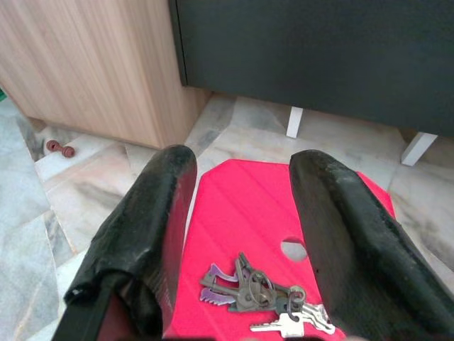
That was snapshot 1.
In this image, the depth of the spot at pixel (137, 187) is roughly 6.9 cm.
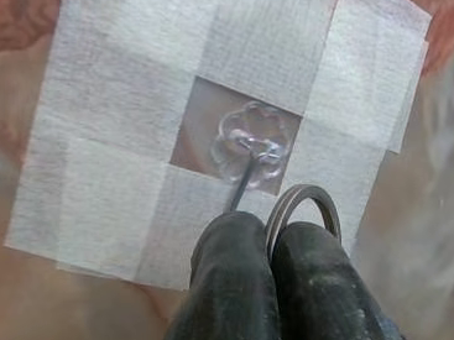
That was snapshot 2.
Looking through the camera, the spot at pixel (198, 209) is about 13.6 cm away.
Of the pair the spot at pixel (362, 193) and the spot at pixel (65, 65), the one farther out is the spot at pixel (362, 193).
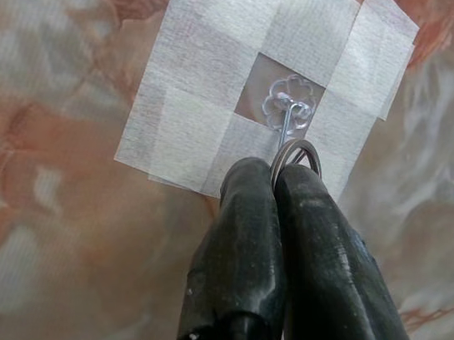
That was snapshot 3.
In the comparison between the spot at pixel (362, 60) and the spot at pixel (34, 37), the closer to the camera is the spot at pixel (34, 37).
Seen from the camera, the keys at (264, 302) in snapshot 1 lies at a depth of 29.7 cm.
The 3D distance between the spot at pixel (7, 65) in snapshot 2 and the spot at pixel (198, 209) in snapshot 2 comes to 5.8 cm.
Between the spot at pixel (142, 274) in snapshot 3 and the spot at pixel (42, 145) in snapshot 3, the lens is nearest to the spot at pixel (42, 145) in snapshot 3.
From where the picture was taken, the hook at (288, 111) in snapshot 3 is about 13.1 cm away.
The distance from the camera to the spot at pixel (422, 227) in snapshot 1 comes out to 84.1 cm.
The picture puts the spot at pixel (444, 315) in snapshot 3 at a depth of 22.7 cm.
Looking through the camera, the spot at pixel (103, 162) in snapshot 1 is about 100.5 cm away.
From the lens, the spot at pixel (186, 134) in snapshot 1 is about 104.8 cm away.
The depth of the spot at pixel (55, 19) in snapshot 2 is 11.5 cm.
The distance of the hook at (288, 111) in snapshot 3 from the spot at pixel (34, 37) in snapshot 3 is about 8.8 cm.
